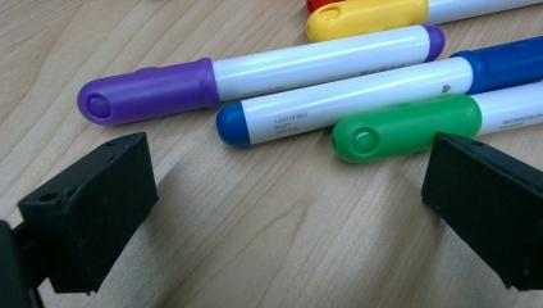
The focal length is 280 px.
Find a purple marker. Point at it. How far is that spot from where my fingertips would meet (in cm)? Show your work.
Where the fingertips would meet: at (284, 142), depth ~ 10.8 cm
Purple marker: at (256, 80), depth ~ 9.8 cm
Ahead = object depth - fingertip depth = 9.8 - 10.8 = -1.0 cm
Right of the fingertips ~ -1.0 cm
Down from the fingertips ~ -2.1 cm
Straight-line distance = sqrt(ahead**2 + right**2 + down**2) = sqrt((-1.0)**2 + (-1.0)**2 + (-2.1)**2) = 2.5 cm
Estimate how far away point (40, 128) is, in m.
0.104
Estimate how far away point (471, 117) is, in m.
0.089
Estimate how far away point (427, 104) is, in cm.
9.2
